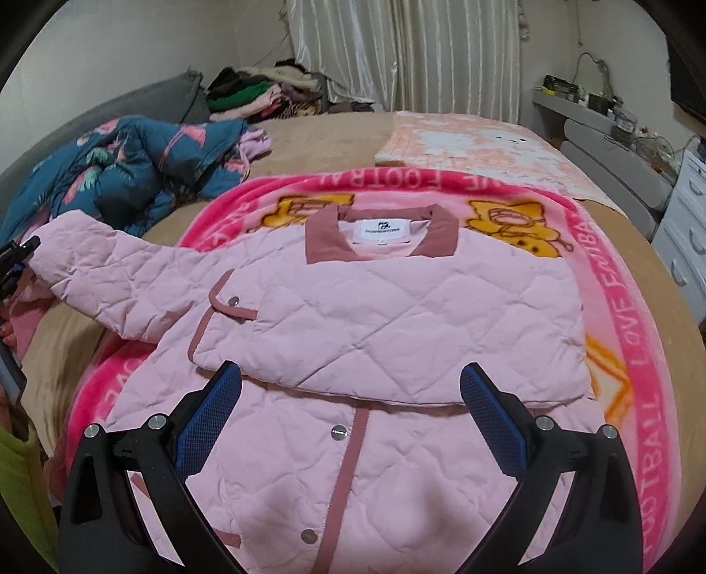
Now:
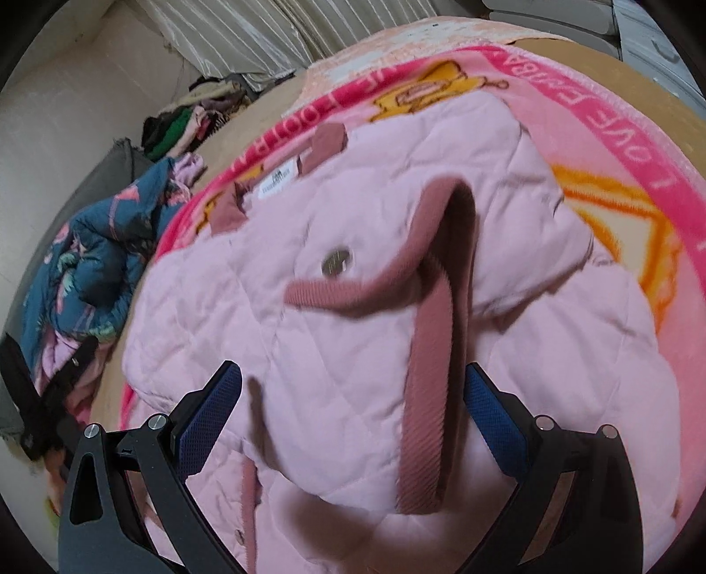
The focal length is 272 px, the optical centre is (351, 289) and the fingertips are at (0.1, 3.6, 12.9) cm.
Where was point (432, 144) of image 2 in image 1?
[536, 294]
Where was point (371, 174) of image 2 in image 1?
[496, 293]
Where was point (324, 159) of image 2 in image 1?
[448, 248]
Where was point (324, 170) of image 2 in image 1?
[455, 263]
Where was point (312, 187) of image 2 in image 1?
[444, 271]
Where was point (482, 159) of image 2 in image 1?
[560, 321]
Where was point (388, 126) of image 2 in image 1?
[494, 247]
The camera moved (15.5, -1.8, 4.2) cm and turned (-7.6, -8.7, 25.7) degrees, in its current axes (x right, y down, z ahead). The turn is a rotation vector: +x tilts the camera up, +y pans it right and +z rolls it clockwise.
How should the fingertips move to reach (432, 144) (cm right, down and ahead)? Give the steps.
In image 1: (536, 294)
Lens distortion: too large to triangulate
Estimated depth ≈ 16.8 cm
Right of the camera ≈ 5.8 cm
Down from the camera ≈ -10.4 cm
From the fingertips = (right, down, depth) − fingertips = (5.8, -10.4, 16.8) − (0.1, 3.6, 12.9) = (5.7, -14.0, 3.9) cm
Between the fingers? no
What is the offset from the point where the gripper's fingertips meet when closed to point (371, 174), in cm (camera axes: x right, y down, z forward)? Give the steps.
In image 1: (496, 293)
Lens distortion: too large to triangulate
Estimated depth ≈ 18.6 cm
Right of the camera ≈ 1.5 cm
Down from the camera ≈ -8.5 cm
From the fingertips = (right, down, depth) − fingertips = (1.5, -8.5, 18.6) − (0.1, 3.6, 12.9) = (1.4, -12.1, 5.7) cm
Between the fingers? no
